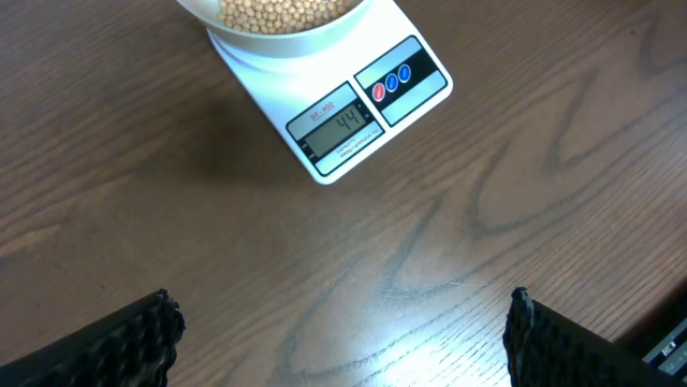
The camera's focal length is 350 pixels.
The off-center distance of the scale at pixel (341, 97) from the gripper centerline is 0.4 cm to the left.
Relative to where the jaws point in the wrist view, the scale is 1.5 cm up.
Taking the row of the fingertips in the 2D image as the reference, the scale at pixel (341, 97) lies above it.
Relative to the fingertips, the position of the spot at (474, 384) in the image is lower.
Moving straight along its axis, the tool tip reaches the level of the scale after 23.3 cm.
